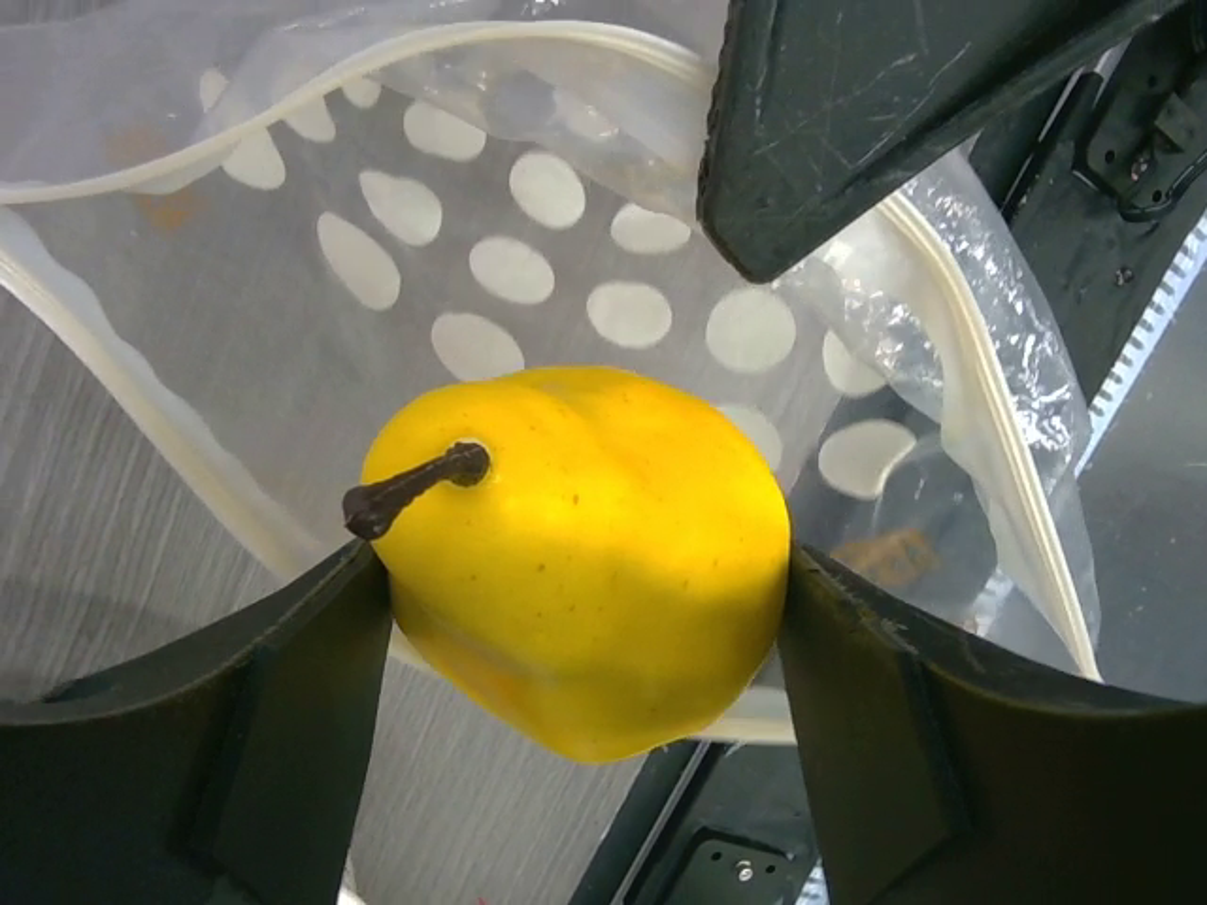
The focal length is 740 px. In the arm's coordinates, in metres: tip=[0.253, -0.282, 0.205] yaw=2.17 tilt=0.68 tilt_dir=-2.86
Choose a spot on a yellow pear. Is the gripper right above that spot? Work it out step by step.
Yellow pear: at (576, 526)
Spot straight below the gripper: (588, 547)
Gap right in the image ≈ -0.011 m
Gap up in the image ≈ 0.017 m
Image right, in the arm's axes = (cos(yaw), sin(yaw)) = (cos(2.17), sin(2.17)) = (-0.564, 0.826)
Image up, in the arm's axes = (-sin(yaw), cos(yaw)) = (-0.826, -0.564)
Move = gap right * image right + gap up * image up = -0.011 * (-0.564, 0.826) + 0.017 * (-0.826, -0.564) = (-0.008, -0.019) m
Goal = tip + move = (0.253, -0.282) + (-0.008, -0.019) = (0.245, -0.301) m
Distance to move = sqrt((-0.008)^2 + (-0.019)^2) = 0.021 m
Lined up (within 0.02 m)? 0.021 >= 0.02, so no
